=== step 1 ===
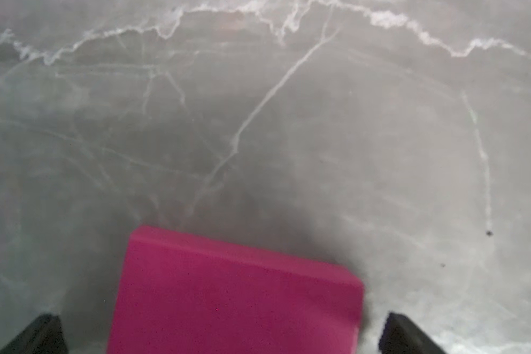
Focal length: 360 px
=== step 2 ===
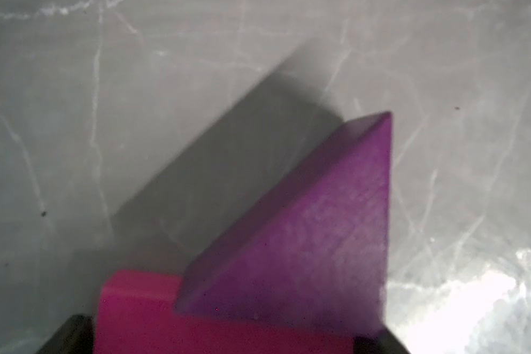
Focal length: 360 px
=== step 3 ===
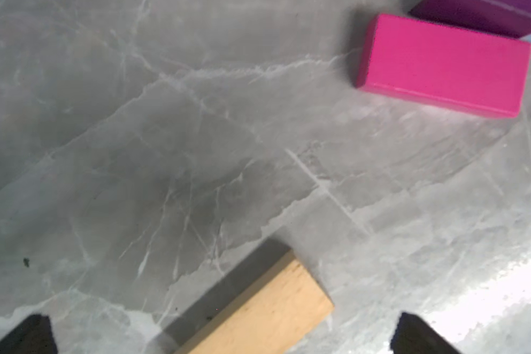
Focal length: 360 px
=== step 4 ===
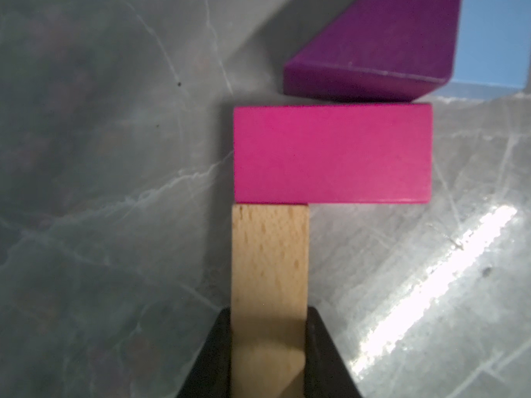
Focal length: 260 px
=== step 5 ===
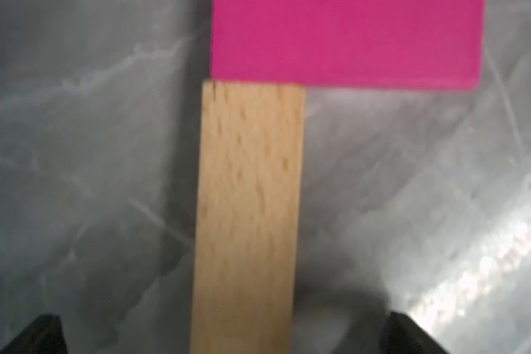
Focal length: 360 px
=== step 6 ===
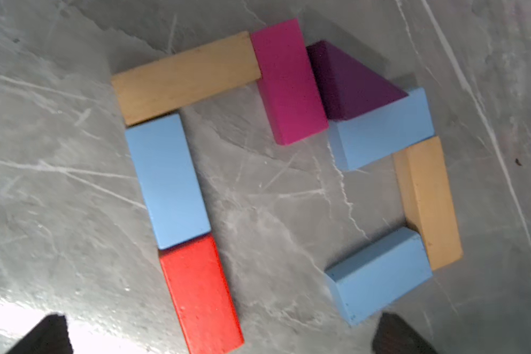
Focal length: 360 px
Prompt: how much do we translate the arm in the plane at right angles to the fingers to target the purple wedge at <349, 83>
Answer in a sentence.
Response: Lining up the fingers on the purple wedge at <349, 83> means moving them 0.063 meters to the right and 0.022 meters up.

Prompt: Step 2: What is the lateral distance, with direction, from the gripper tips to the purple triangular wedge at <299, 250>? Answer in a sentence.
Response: The arm's lateral step to align the jaws with the purple triangular wedge at <299, 250> is 0.015 meters to the right.

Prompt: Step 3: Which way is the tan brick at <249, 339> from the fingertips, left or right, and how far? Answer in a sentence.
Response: The TCP must translate sideways to align with the tan brick at <249, 339>, by 0.008 meters to the right.

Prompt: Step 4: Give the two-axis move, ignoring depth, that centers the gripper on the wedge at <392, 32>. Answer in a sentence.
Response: Aligning the claw with the wedge at <392, 32> in the gripper's frame takes 0.031 meters to the right and 0.088 meters up.

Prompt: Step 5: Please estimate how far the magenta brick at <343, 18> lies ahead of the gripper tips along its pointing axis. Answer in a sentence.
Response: Looking down the gripper's axis, the fingertips are behind the magenta brick at <343, 18> by 0.020 meters.

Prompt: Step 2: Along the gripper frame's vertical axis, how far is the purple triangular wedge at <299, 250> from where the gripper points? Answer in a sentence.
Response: The vertical component of the purple triangular wedge at <299, 250>'s offset from the gripper axis, in the wrist image, is 0.031 meters up.

